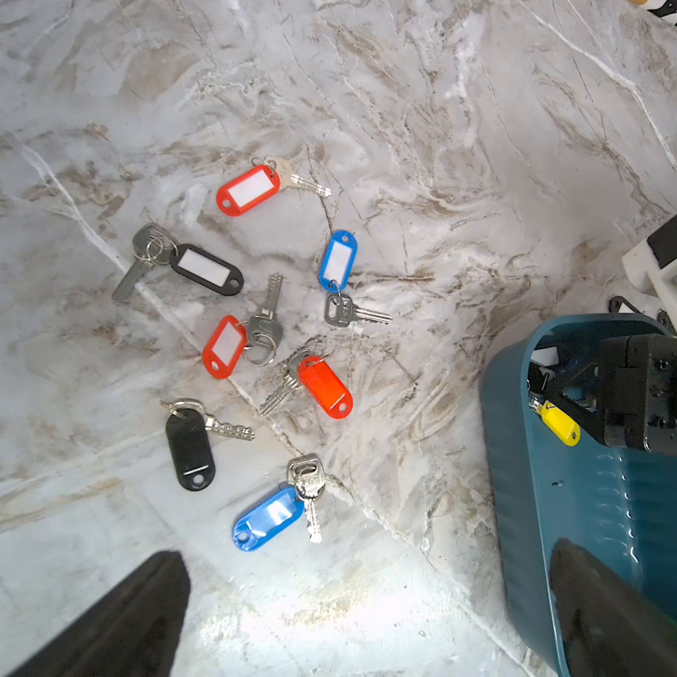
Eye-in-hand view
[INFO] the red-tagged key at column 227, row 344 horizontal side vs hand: left
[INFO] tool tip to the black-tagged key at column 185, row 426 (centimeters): 18.3
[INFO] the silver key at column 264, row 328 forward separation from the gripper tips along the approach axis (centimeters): 17.9
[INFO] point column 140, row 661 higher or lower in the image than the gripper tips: lower
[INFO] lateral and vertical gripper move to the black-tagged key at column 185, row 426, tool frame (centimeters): left: 11.5 and down: 5.8
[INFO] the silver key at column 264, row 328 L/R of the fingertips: left
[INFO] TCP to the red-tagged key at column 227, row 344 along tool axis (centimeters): 15.2
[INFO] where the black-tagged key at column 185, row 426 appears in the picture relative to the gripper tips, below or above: above
